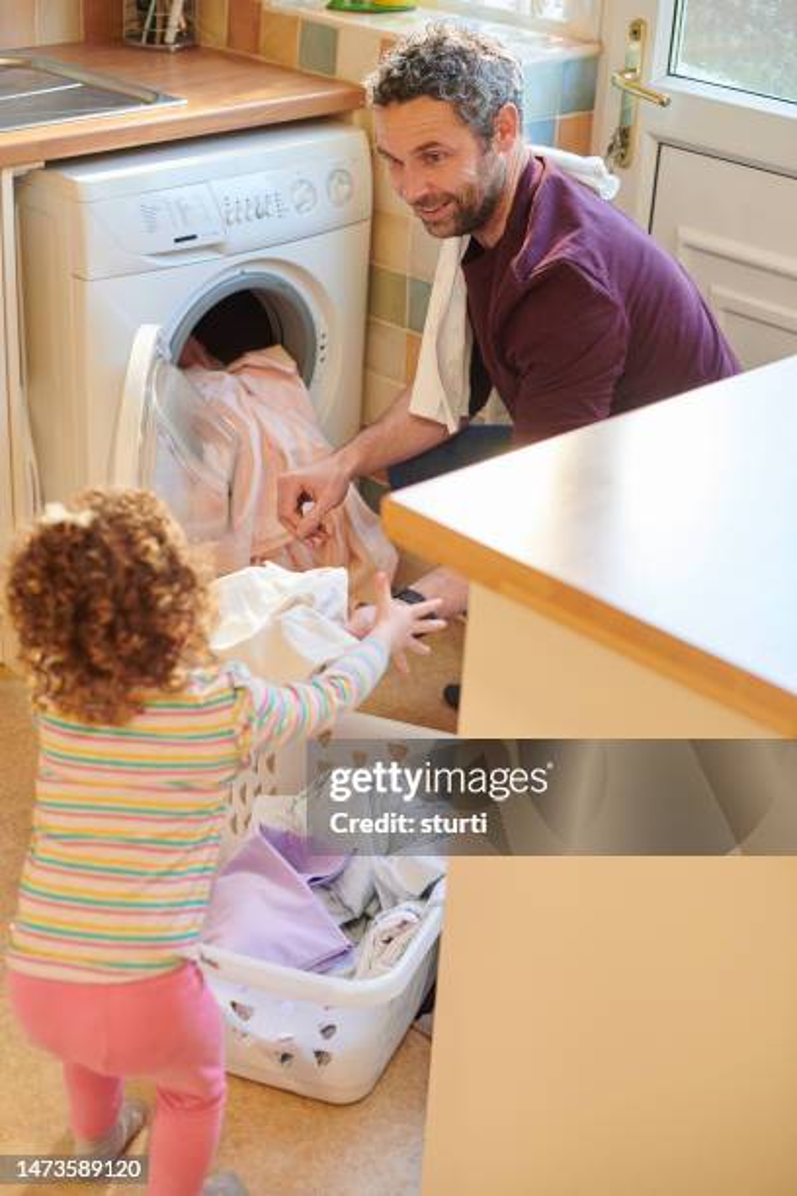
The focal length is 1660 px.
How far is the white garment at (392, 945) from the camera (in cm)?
216.8
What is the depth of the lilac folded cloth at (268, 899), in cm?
218.0
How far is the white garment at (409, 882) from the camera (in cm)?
230.1
